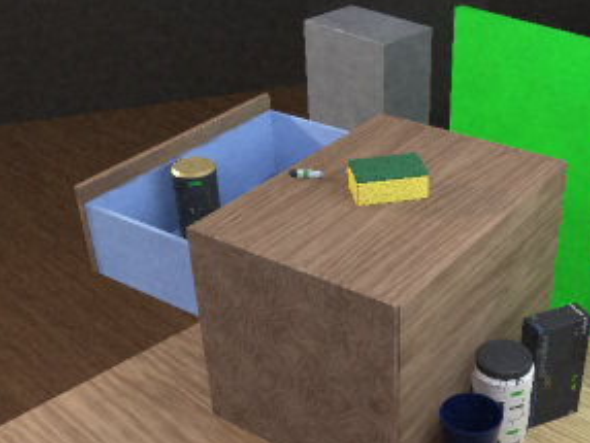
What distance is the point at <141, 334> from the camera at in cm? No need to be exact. Maybe 290 centimetres.
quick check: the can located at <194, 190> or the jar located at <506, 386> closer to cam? The jar is closer to the camera.
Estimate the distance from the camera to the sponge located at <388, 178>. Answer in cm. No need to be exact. Approximately 116 centimetres.
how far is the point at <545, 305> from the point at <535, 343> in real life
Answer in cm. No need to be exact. 21 centimetres
